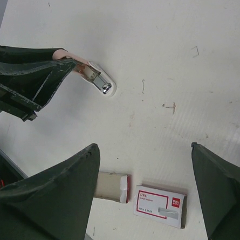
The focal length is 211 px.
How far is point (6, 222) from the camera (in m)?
0.055
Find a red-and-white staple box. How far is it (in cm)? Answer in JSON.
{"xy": [159, 206], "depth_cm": 25.4}
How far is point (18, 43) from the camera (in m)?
0.526
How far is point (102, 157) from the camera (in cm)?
33.2
